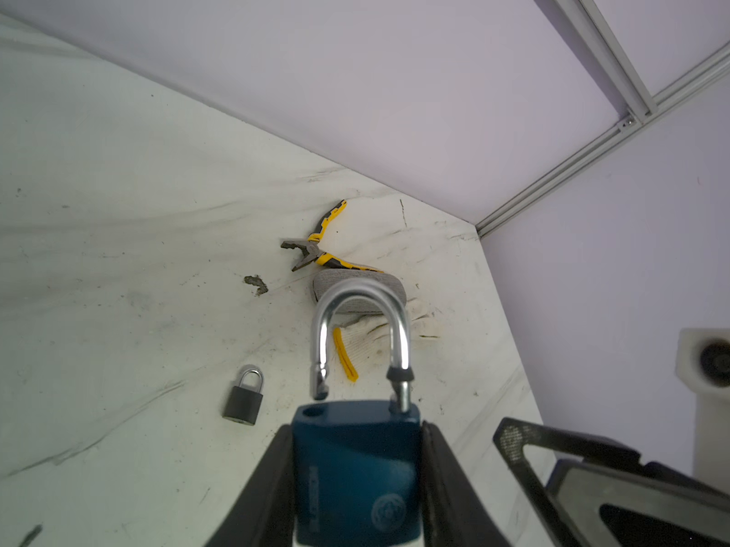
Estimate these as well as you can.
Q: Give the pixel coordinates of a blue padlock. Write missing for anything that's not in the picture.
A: x=357, y=473
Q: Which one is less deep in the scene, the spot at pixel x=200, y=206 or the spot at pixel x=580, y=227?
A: spot at pixel x=200, y=206
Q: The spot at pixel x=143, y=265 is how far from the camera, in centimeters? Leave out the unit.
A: 32.0
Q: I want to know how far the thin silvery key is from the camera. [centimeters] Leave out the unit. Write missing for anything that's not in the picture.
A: missing
